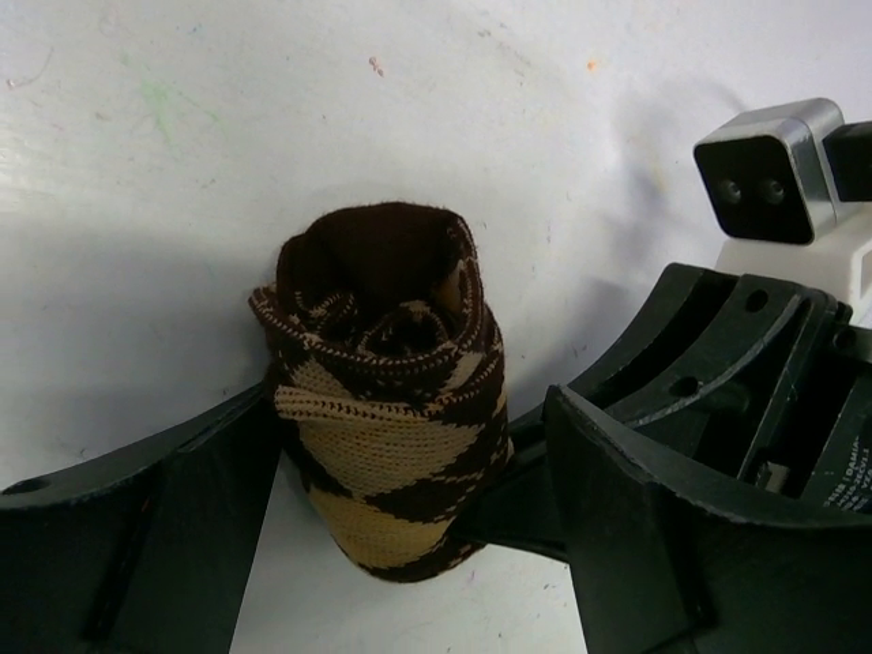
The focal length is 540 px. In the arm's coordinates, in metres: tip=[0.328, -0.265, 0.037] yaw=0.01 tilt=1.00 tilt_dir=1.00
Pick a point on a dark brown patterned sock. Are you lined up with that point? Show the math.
Dark brown patterned sock: at (374, 314)
Where the gripper would land, going straight down: (412, 393)
Offset right in the picture: about -0.011 m
Offset up in the picture: about 0.023 m
Picture right, in the arm's axes = (cos(yaw), sin(yaw)) = (cos(0.01), sin(0.01)) = (1.000, 0.010)
Picture up, in the arm's axes = (-sin(yaw), cos(yaw)) = (-0.010, 1.000)
Move = offset right * picture right + offset up * picture up = -0.011 * (1.000, 0.010) + 0.023 * (-0.010, 1.000) = (-0.011, 0.023) m
New position = tip + move = (0.328, -0.265) + (-0.011, 0.023) = (0.317, -0.242) m
Distance to move = sqrt((-0.011)^2 + 0.023^2) = 0.025 m
Lined up (within 0.02 m)? 0.025 >= 0.02, so no
